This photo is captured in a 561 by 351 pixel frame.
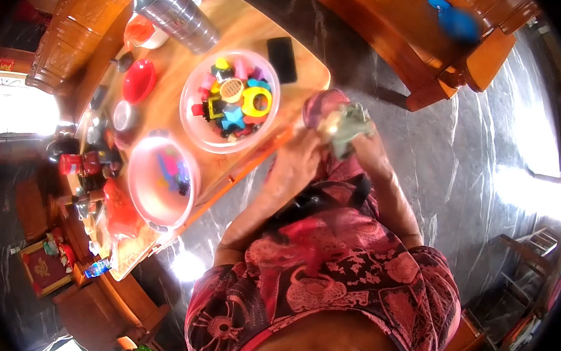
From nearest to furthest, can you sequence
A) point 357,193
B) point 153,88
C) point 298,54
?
point 357,193 → point 298,54 → point 153,88

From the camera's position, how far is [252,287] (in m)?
0.24

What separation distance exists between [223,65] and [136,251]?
2.822 feet

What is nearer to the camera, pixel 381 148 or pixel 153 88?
pixel 381 148

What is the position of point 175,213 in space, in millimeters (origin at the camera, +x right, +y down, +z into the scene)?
(-360, 130, 627)

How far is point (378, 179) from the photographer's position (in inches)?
12.58

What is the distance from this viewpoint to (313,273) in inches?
9.23

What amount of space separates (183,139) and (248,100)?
267 mm

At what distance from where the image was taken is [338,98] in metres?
0.42

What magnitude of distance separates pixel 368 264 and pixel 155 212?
65.1 cm

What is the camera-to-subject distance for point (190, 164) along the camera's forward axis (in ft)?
1.68

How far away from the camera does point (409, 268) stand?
0.735 ft

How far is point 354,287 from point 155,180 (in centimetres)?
65.2

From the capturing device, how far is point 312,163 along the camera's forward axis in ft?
1.00

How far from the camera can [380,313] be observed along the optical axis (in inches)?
6.37

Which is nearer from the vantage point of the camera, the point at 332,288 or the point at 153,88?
the point at 332,288

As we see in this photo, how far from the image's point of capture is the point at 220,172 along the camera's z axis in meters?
0.60

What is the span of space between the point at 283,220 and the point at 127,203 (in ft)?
2.42

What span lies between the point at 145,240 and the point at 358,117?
873 mm

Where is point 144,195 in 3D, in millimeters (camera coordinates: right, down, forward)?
(-465, 70, 582)

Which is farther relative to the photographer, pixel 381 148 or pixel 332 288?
pixel 381 148

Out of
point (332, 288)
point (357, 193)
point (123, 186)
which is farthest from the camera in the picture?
point (123, 186)

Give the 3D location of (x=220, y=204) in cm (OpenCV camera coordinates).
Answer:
(-37.4, 18.2, 122.8)
